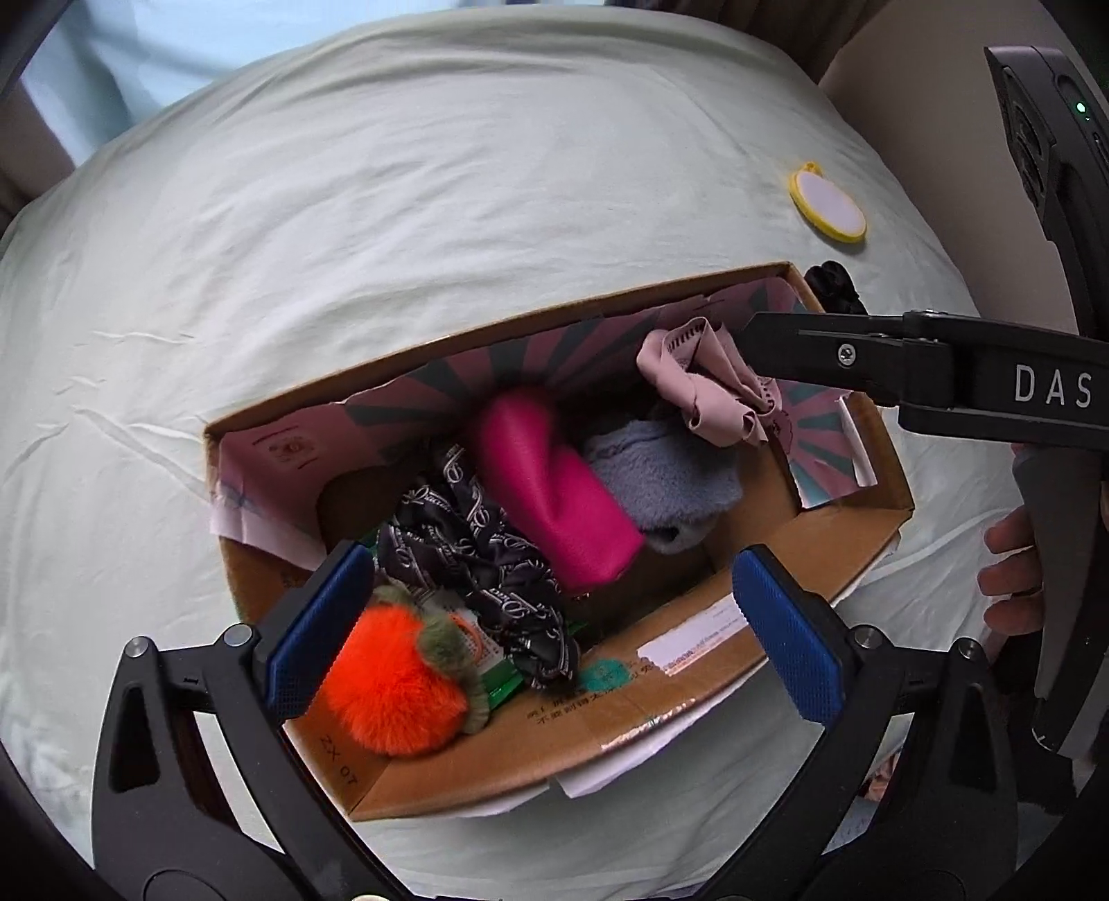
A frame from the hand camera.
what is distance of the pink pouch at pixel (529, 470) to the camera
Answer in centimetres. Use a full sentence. In this image, the depth of the pink pouch at pixel (529, 470) is roughly 18.4 centimetres.
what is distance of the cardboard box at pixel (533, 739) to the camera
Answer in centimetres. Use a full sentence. In this image, the depth of the cardboard box at pixel (533, 739) is roughly 14.0 centimetres.
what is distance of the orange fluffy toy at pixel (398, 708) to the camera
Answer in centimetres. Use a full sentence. In this image, the depth of the orange fluffy toy at pixel (398, 708) is roughly 13.6 centimetres.
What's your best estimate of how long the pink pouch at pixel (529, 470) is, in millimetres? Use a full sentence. In real life, the pink pouch at pixel (529, 470) is about 96 millimetres long.
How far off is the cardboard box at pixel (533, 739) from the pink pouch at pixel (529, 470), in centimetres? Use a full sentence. The straight-line distance between the pink pouch at pixel (529, 470) and the cardboard box at pixel (533, 739) is 11.7 centimetres.
